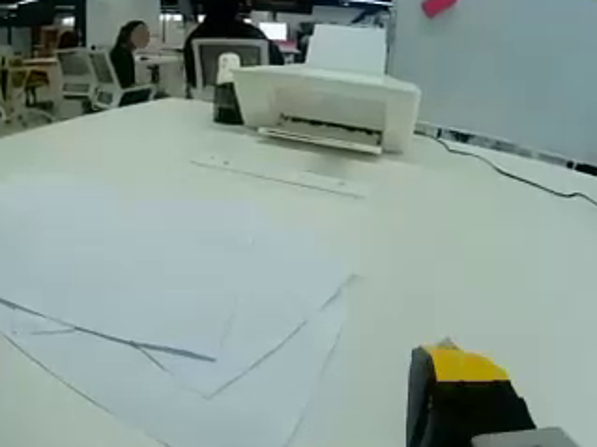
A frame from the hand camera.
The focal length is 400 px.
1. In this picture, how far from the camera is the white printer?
32.8 inches
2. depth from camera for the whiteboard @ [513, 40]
37.4 inches
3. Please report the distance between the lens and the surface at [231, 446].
7.8 inches
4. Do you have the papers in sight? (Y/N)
Y
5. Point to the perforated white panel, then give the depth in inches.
There isn't a perforated white panel in this view.
